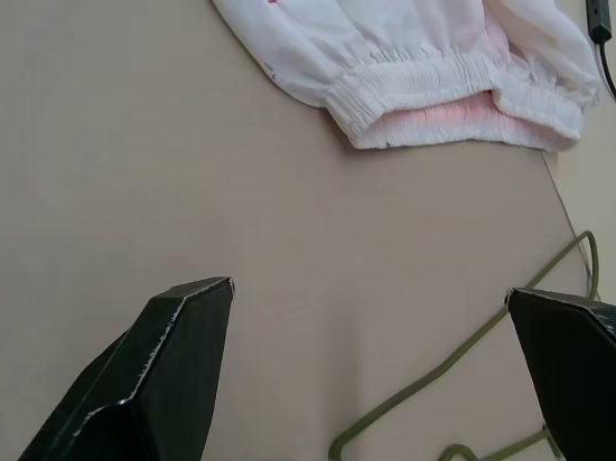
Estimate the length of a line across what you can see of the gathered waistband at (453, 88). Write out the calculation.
Actual size: about 4.7 cm
Opposite edges: (453, 139), (454, 54)
Size in the image = sqrt((454 - 453)^2 + (139 - 54)^2) = 85 px
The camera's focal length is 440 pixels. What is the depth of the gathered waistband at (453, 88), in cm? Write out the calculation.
Distance from the camera = focal length * actual size / size in the image = 440 * 4.7 / 85 = 24.3 cm
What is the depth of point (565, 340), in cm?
7.7
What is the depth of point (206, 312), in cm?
8.3
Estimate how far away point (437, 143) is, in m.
0.26
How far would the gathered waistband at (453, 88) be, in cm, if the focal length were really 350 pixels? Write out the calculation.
Distance from the camera = focal length * actual size / size in the image = 350 * 4.7 / 85 = 19.4 cm
